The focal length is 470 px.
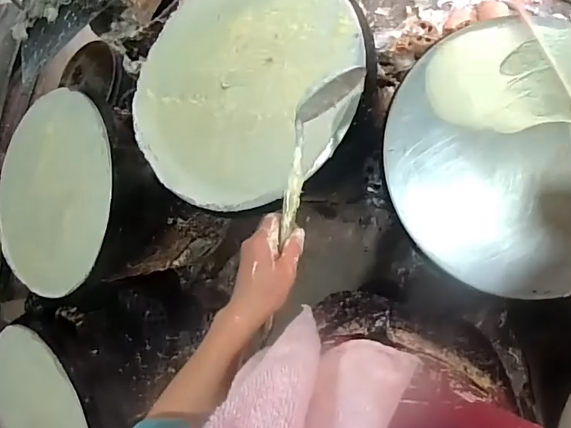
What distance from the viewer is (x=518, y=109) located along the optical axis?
0.529 m

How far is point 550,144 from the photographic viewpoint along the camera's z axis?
0.518 meters

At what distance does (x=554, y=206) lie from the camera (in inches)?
20.27

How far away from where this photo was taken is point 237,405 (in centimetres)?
28.1

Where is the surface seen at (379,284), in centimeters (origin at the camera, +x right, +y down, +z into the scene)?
(27.7, 20.9, 134.9)

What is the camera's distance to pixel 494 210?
0.546 metres

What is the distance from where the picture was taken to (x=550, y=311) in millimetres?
698

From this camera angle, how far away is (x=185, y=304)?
4.121 ft

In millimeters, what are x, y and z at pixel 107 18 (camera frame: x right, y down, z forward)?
(-423, -416, 911)

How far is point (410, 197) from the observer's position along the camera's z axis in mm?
590

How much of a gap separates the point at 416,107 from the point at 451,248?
0.639 feet

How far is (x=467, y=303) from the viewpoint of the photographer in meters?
1.219

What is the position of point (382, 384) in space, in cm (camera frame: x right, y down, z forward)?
(6.5, 12.1, 31.0)
